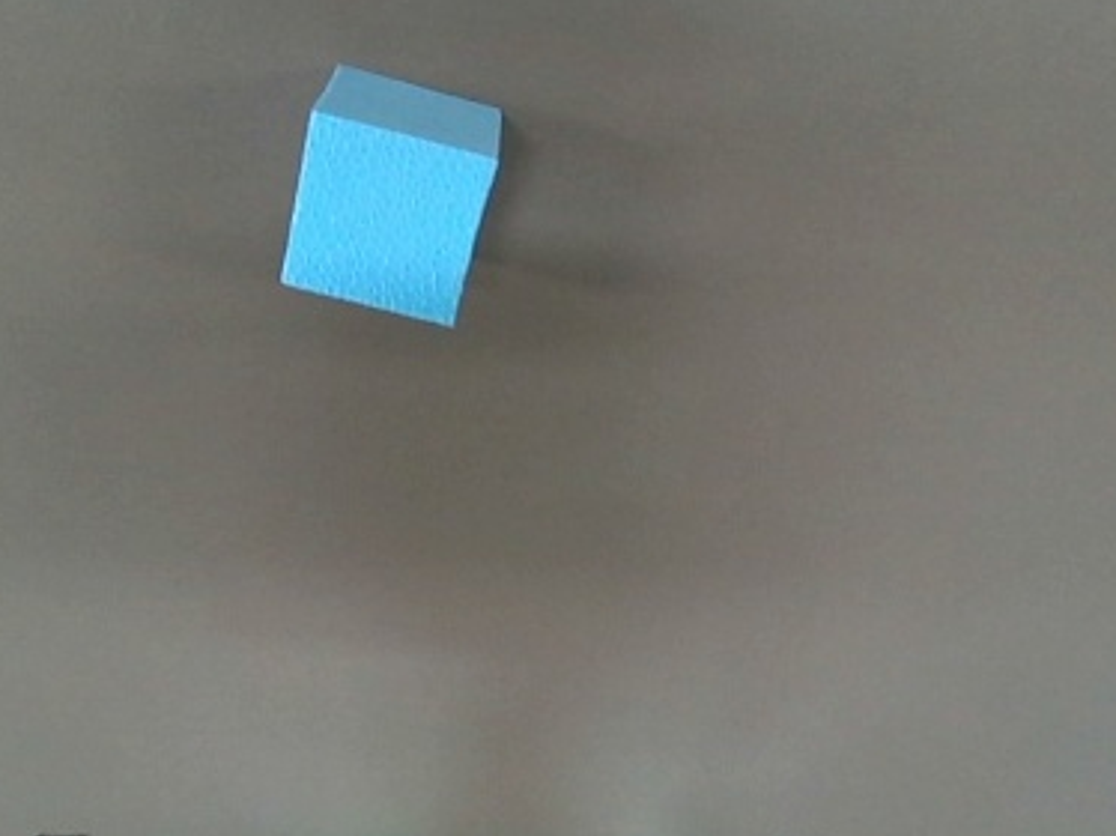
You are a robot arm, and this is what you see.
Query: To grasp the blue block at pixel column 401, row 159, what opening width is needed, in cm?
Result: 5.8 cm
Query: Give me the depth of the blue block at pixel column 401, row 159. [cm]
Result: 36.3 cm
